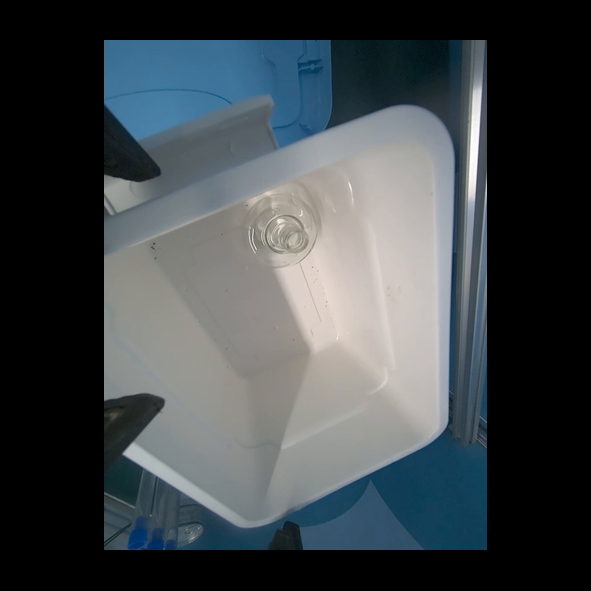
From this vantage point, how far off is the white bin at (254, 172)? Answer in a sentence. The distance from the camera to the white bin at (254, 172) is 85 millimeters.
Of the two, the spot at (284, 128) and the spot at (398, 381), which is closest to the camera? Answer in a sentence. Comparing the spot at (284, 128) with the spot at (398, 381), the nearer to the camera is the spot at (284, 128).
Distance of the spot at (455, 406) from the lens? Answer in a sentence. From the viewpoint of this photo, the spot at (455, 406) is 494 millimeters away.
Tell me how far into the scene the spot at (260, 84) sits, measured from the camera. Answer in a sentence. From where the picture was taken, the spot at (260, 84) is about 193 millimeters away.
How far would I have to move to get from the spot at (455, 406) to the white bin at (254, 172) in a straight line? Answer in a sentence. The distance from the spot at (455, 406) to the white bin at (254, 172) is 595 millimeters.
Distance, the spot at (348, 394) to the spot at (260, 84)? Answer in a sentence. The Euclidean distance from the spot at (348, 394) to the spot at (260, 84) measures 384 millimeters.
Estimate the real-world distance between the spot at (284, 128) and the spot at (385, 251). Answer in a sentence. The distance of the spot at (284, 128) from the spot at (385, 251) is about 163 millimeters.
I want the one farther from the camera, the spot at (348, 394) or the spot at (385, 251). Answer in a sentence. For the spot at (348, 394) versus the spot at (385, 251), the deeper object is the spot at (348, 394).
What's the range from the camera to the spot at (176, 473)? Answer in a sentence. From the lens, the spot at (176, 473) is about 168 millimeters away.
